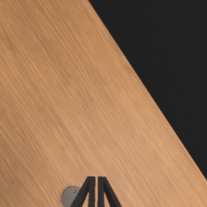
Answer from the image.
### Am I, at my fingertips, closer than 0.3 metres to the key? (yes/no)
Yes.

